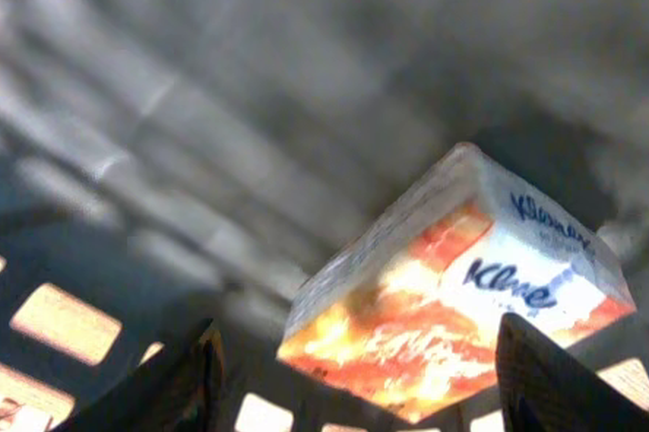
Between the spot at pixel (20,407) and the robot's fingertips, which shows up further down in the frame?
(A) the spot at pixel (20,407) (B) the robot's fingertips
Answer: A
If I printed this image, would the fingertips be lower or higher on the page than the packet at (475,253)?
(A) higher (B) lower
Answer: B
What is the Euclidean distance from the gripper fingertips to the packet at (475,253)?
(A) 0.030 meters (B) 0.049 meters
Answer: A
